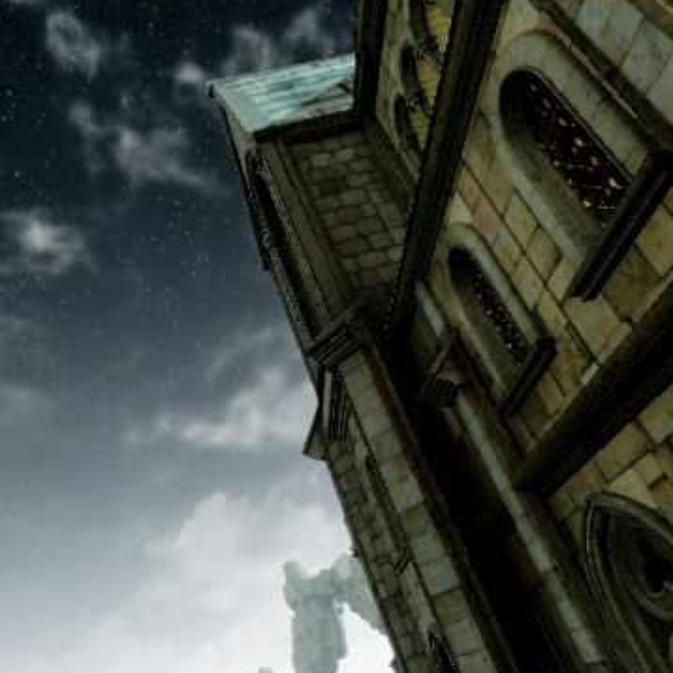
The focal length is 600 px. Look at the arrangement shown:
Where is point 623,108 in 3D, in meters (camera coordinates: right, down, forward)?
(2.07, -1.66, 4.84)

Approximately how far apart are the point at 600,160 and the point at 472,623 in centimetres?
704

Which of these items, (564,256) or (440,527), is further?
(440,527)

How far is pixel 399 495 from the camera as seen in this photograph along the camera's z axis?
890cm

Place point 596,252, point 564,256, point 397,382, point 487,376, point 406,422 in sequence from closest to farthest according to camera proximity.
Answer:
point 596,252 < point 564,256 < point 487,376 < point 406,422 < point 397,382

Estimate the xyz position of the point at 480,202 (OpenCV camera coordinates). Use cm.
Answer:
(158, -148, 713)

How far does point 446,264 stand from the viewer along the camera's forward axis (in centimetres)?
824

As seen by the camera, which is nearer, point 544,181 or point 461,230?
point 544,181

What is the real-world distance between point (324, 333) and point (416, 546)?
3691 mm

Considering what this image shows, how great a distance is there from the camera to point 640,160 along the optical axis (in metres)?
4.73

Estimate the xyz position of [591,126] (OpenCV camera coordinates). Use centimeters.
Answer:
(197, -162, 513)

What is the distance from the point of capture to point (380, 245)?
12.0 metres

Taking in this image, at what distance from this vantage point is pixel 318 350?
10.1 meters

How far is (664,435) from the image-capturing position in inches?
203

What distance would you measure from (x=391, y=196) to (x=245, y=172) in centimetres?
570

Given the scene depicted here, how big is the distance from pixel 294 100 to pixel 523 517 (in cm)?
1209

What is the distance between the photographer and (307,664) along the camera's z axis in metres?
74.7

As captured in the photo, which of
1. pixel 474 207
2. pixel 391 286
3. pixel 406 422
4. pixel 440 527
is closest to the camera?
pixel 474 207

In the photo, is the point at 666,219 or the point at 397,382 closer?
the point at 666,219

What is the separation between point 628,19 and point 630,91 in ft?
1.39

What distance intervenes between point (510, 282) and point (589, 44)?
2749mm

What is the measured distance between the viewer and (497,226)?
6.91 m

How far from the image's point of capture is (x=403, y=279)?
944 cm
